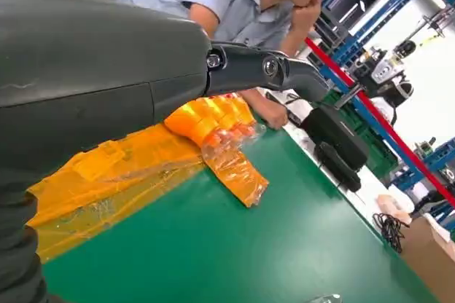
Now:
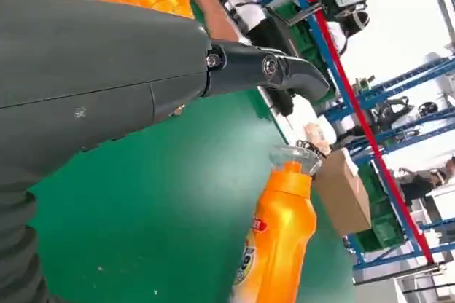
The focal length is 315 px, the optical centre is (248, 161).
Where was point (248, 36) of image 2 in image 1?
[301, 127]
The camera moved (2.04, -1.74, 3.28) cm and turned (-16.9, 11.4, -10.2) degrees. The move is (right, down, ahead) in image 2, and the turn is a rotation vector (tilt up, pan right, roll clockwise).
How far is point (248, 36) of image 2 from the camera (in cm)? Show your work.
Match in image 1: (301, 127)
Lens distortion: small
Corrected for the turn = (301, 127) rotated by (16.9, -11.4, 10.2) degrees = (253, 34)
Disparity in x = 253 − 248 = 5 px, too small to triangulate
Depth by eye ≈ 101.0 cm
